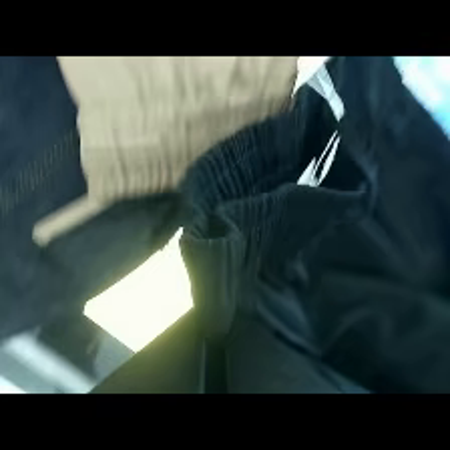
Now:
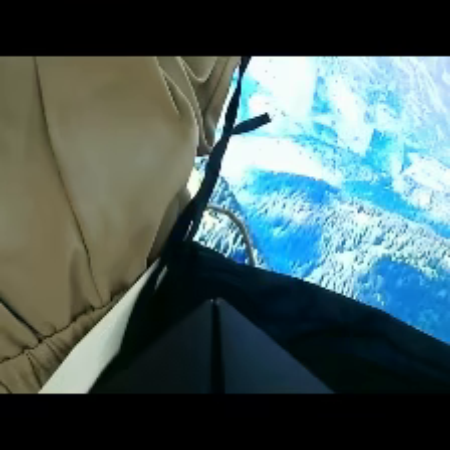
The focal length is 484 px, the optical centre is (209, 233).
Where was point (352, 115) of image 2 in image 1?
out of view
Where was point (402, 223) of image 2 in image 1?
out of view
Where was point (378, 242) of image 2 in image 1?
out of view
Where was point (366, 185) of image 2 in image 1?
out of view
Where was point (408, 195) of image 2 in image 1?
out of view
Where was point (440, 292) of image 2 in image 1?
out of view
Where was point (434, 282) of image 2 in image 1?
out of view
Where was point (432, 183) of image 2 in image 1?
out of view
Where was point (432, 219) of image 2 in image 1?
out of view
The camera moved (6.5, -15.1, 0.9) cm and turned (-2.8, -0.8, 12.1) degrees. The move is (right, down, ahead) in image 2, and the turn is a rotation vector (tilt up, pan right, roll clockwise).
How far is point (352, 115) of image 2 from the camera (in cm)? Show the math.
Match in image 1: out of view, so can't triangulate
Estimated depth ≈ 41.7 cm
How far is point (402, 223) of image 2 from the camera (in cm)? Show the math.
Match in image 1: out of view, so can't triangulate
Estimated depth ≈ 41.8 cm
